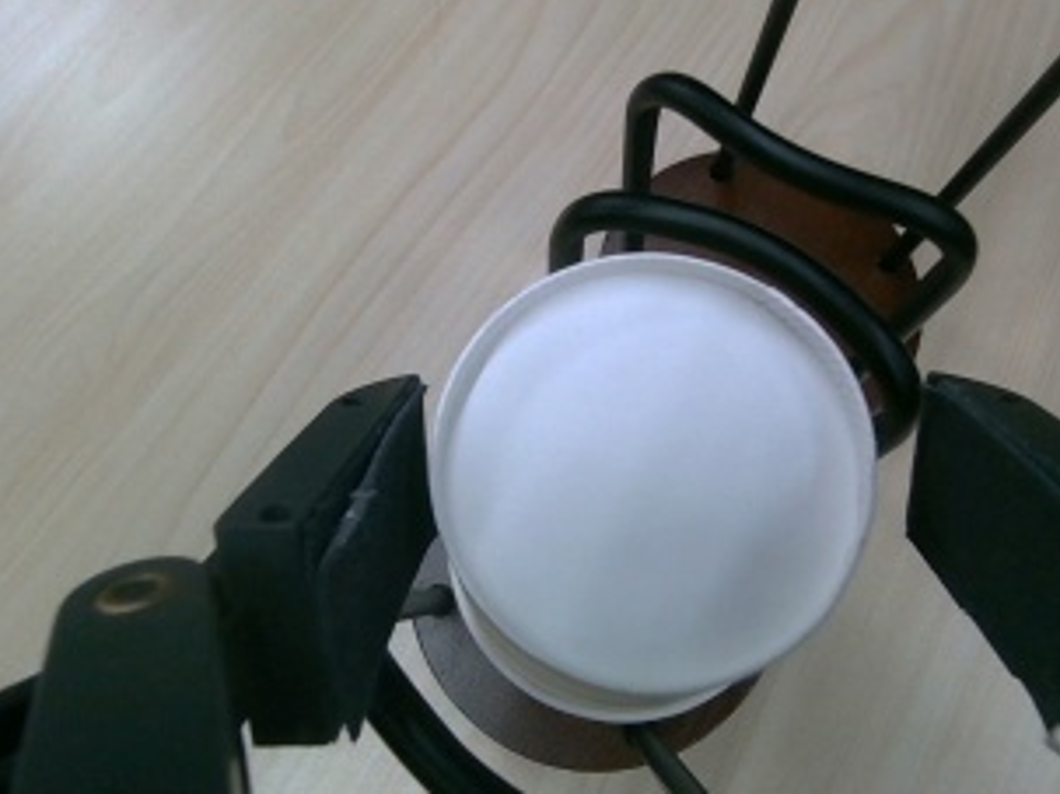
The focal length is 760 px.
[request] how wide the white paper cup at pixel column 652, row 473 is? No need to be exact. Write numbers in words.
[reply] Five centimetres
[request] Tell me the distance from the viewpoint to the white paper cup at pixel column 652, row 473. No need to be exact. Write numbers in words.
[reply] Eight centimetres
